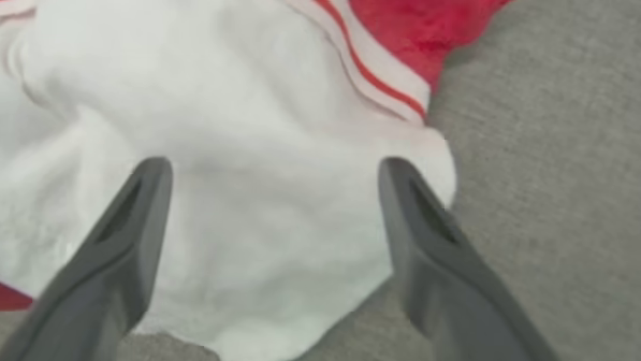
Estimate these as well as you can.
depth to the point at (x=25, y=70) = 0.105m.
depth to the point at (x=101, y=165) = 0.111m.
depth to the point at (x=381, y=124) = 0.129m.
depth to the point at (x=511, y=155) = 0.170m.
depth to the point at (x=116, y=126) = 0.107m.
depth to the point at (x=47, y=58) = 0.103m.
